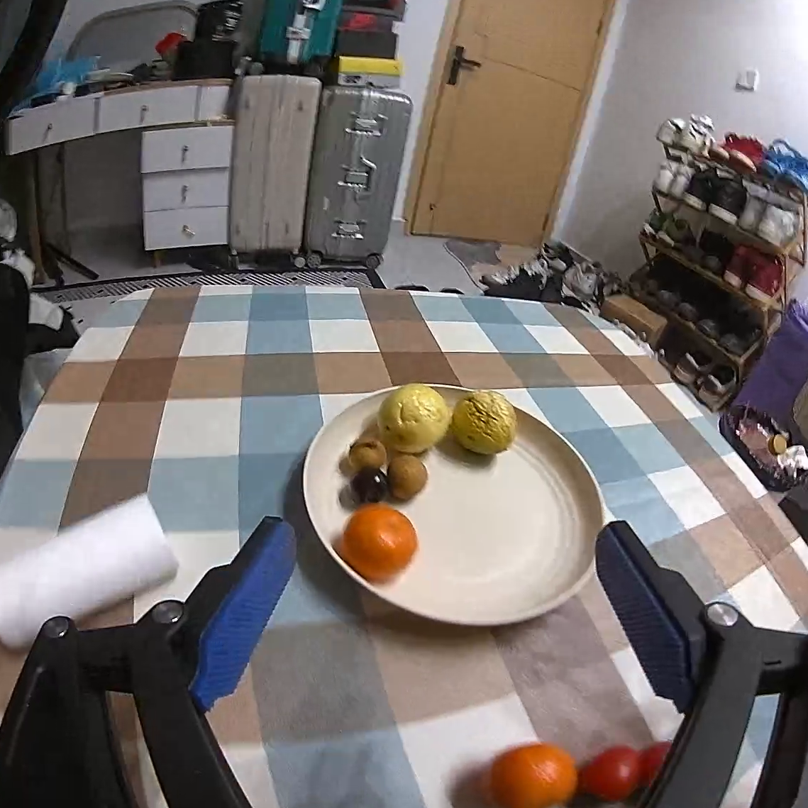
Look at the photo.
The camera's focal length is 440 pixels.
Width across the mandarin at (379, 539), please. About 1.8 in
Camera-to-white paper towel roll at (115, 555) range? About 7.4 in
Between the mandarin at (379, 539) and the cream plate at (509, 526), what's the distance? About 4.6 in
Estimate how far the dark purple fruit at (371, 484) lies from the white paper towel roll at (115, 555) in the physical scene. About 7.2 in
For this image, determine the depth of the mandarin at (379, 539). About 9.9 in
